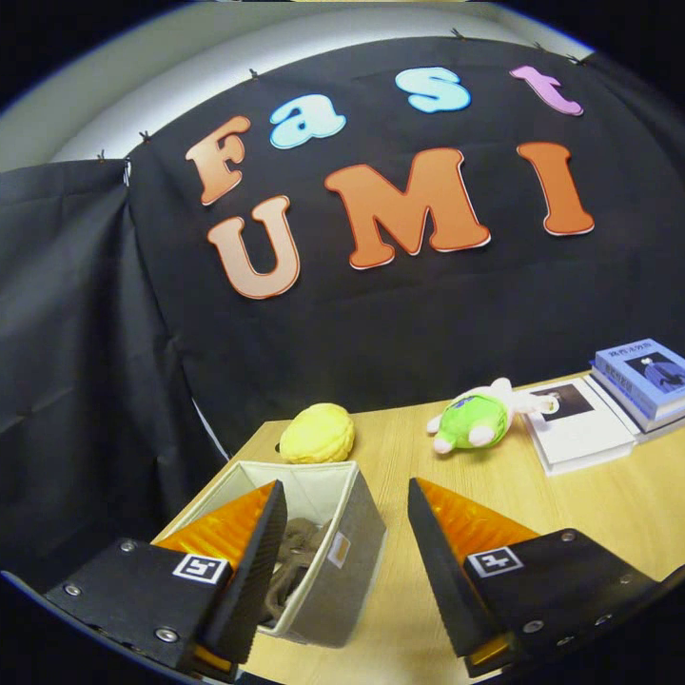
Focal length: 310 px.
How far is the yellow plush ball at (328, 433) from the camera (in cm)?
63.3
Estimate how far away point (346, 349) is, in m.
0.878
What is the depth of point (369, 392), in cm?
90.1
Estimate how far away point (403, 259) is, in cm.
73.9
